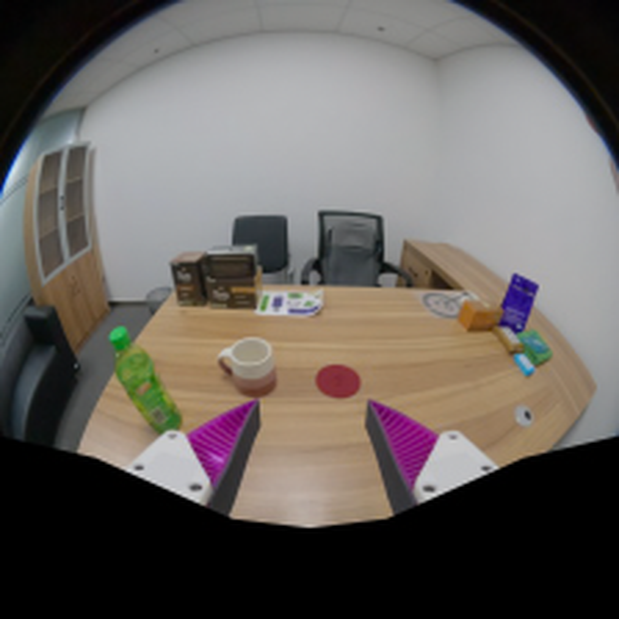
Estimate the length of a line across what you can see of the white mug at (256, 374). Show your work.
True size ~ 10.2 cm
Opposite edges: (238, 344), (267, 392)
Size in the image = sqrt((267 - 238)**2 + (392 - 344)**2) = 56 px
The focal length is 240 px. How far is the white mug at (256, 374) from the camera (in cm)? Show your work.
Distance = focal length * true size / size in the image = 240 * 10.2 / 56 = 43.7 cm
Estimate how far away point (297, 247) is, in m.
1.81
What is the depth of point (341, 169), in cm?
151.6
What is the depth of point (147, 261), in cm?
177.3
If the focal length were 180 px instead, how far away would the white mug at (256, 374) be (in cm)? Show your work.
Distance = focal length * true size / size in the image = 180 * 10.2 / 56 = 32.8 cm
